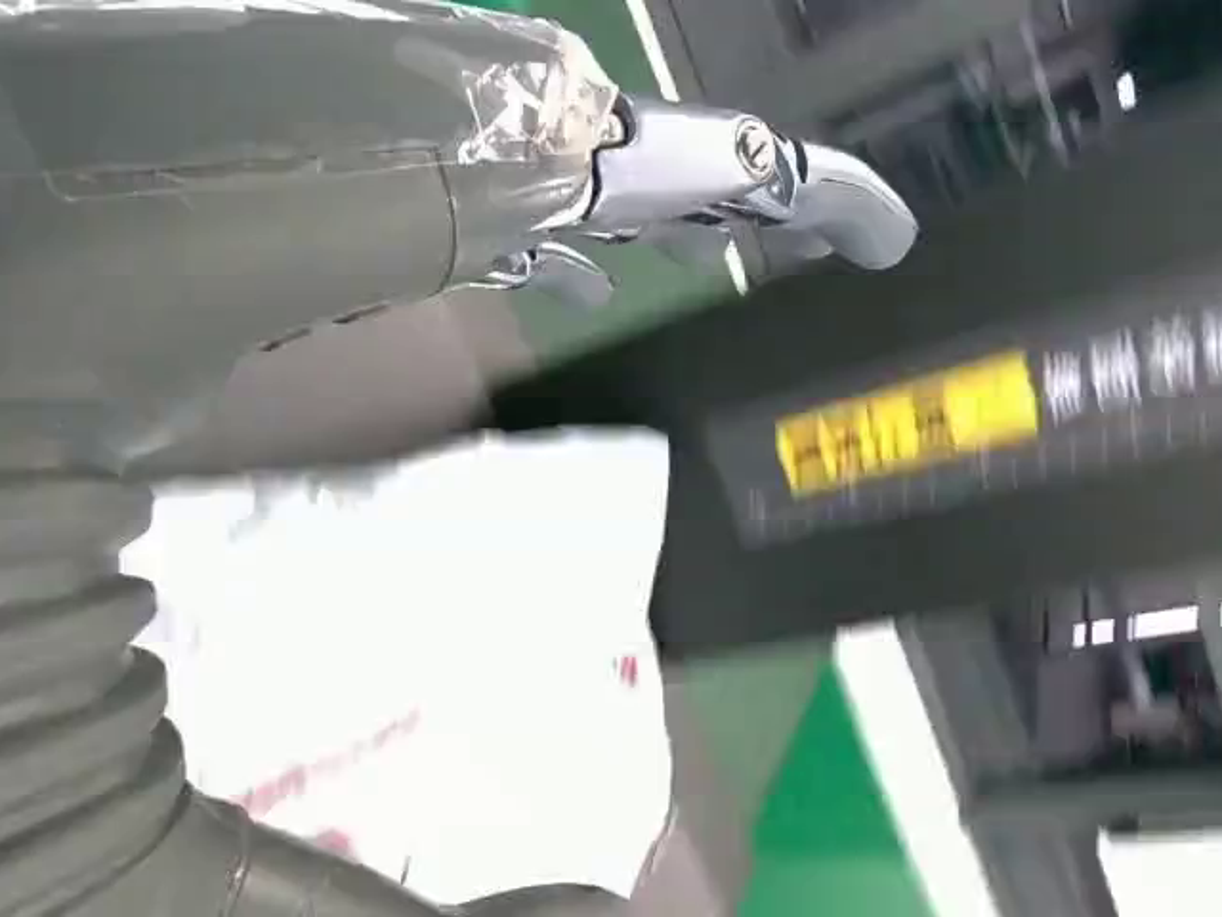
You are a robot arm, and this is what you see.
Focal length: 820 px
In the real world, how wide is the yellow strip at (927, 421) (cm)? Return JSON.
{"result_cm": 2.8}

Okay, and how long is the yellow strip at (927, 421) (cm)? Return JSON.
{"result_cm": 8.7}

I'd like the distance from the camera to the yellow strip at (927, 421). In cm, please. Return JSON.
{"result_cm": 26.5}

